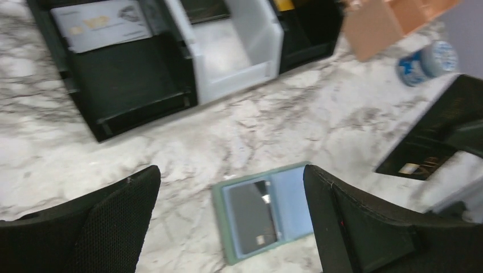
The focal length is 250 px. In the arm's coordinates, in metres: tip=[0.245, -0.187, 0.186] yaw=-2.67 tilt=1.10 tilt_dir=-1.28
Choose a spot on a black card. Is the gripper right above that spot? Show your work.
Black card: at (423, 151)
Spot straight below the gripper: (189, 179)
Error right in the image ≈ 0.141 m
Error up in the image ≈ 0.015 m
Image right, in the arm's axes = (cos(yaw), sin(yaw)) = (cos(-2.67), sin(-2.67)) = (-0.891, -0.454)
Image up, in the arm's axes = (-sin(yaw), cos(yaw)) = (0.454, -0.891)
Move = error right × image right + error up × image up = 0.141 × (-0.891, -0.454) + 0.015 × (0.454, -0.891) = (-0.119, -0.077) m
Goal = tip + move = (0.245, -0.187) + (-0.119, -0.077) = (0.126, -0.264) m
Length of the move = √((-0.119)² + (-0.077)²) = 0.142 m
Lined up (within 0.02 m)? 0.142 ≥ 0.02, so no
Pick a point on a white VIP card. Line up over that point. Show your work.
White VIP card: at (98, 25)
Spot straight below the gripper: (189, 179)
Error right in the image ≈ -0.118 m
Error up in the image ≈ 0.184 m
Image right, in the arm's axes = (cos(yaw), sin(yaw)) = (cos(-2.67), sin(-2.67)) = (-0.891, -0.454)
Image up, in the arm's axes = (-sin(yaw), cos(yaw)) = (0.454, -0.891)
Move = error right × image right + error up × image up = -0.118 × (-0.891, -0.454) + 0.184 × (0.454, -0.891) = (0.189, -0.110) m
Goal = tip + move = (0.245, -0.187) + (0.189, -0.110) = (0.434, -0.297) m
Length of the move = √(0.189² + (-0.110)²) = 0.219 m
Already lined up (within 0.02 m)? 0.219 ≥ 0.02, so no
